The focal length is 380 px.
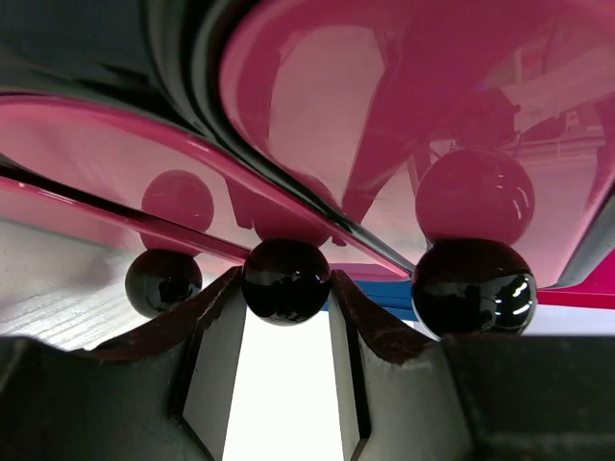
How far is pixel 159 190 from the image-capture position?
4.13 inches

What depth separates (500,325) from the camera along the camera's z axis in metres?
0.09

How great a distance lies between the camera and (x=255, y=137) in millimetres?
80

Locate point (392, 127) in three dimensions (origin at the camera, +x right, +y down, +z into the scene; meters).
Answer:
(0.017, -0.020, 0.071)

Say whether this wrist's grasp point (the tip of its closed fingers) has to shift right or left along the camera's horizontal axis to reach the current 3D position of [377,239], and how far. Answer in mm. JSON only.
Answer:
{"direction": "right", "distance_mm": 29}

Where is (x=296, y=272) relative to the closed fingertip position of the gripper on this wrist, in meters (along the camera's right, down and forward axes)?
(0.004, -0.005, -0.031)

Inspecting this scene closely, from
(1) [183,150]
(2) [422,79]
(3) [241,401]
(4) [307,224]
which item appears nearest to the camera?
(2) [422,79]

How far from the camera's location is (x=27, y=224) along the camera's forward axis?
13.9 cm

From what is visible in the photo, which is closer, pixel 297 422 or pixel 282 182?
pixel 282 182

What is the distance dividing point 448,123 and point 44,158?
94 millimetres

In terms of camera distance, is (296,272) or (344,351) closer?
(344,351)

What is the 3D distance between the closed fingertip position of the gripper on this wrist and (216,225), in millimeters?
40

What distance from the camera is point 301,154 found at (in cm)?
8.3

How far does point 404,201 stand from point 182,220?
0.226 feet

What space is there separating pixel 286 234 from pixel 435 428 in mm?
85

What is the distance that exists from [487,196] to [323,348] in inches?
11.46

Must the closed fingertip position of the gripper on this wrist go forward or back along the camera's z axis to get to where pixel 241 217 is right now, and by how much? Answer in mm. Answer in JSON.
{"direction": "back", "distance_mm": 34}

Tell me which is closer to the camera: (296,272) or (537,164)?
(537,164)

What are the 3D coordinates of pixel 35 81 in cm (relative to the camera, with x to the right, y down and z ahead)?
(-5.1, -2.9, 7.1)

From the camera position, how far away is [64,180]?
10.2cm

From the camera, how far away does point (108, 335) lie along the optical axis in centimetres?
17.1

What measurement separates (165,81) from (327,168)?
0.04 m

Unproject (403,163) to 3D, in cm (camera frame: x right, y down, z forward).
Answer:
(2.2, -1.5, 8.1)

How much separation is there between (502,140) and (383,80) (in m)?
0.03

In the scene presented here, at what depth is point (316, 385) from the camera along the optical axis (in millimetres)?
342

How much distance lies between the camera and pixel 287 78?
64 millimetres

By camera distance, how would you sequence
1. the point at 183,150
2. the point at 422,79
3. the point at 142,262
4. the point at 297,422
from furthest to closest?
the point at 297,422 → the point at 142,262 → the point at 183,150 → the point at 422,79
